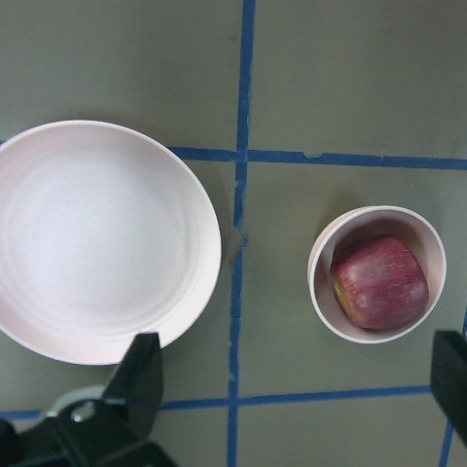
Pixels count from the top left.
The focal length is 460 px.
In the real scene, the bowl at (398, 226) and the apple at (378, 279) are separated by 6.5 cm, point to point.
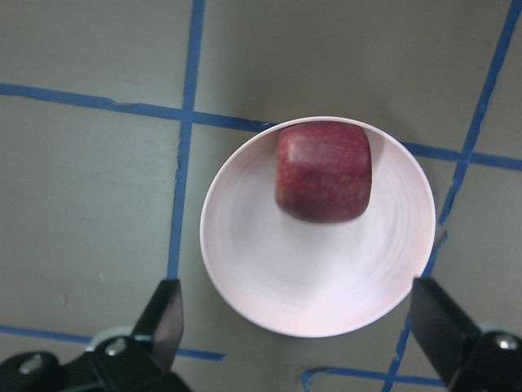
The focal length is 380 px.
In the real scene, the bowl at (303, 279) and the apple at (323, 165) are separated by 15.0 cm, point to point.
